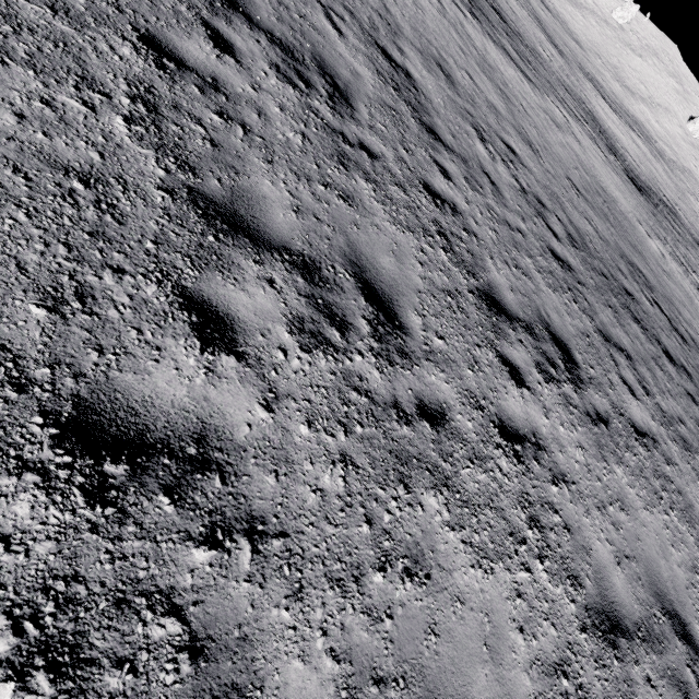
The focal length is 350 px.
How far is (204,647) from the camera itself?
75.1 inches

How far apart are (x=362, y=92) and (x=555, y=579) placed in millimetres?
7608

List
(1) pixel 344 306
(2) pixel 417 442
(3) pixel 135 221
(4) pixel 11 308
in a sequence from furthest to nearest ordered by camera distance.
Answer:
(1) pixel 344 306, (2) pixel 417 442, (3) pixel 135 221, (4) pixel 11 308

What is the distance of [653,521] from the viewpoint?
211 inches

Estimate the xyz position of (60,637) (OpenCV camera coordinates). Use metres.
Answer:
(-1.35, 1.34, 1.63)

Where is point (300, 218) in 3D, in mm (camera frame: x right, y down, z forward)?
(-535, -1438, 3850)

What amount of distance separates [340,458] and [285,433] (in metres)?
0.52

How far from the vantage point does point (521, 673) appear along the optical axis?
2.96 meters

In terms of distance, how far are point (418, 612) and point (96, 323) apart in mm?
3114

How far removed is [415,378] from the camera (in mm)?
3789

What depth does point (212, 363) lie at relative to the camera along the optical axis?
2.60 metres

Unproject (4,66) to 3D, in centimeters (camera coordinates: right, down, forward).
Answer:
(-262, -216, 266)

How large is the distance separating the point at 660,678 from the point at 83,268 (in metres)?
6.94

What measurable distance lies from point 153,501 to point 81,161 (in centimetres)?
259

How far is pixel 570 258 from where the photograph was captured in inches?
345

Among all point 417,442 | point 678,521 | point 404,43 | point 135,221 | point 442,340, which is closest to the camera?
point 135,221

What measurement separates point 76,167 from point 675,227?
36.6 metres

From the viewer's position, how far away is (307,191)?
4.12 meters

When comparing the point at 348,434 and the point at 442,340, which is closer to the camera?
the point at 348,434

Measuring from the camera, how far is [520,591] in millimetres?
3332

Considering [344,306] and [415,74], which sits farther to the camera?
[415,74]

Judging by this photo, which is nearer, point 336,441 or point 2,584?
point 2,584

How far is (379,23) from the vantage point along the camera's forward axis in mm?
8305
